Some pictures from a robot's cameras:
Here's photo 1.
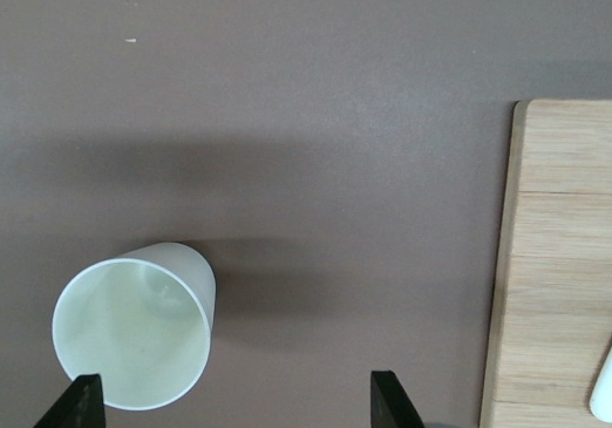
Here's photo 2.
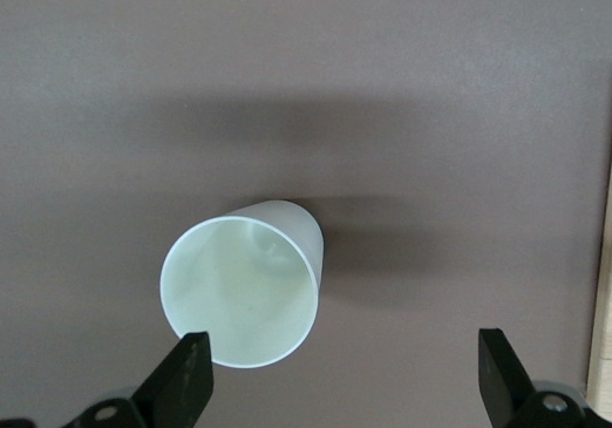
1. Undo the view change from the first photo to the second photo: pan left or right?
right
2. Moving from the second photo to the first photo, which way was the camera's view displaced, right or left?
right
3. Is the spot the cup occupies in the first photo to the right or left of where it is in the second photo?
left
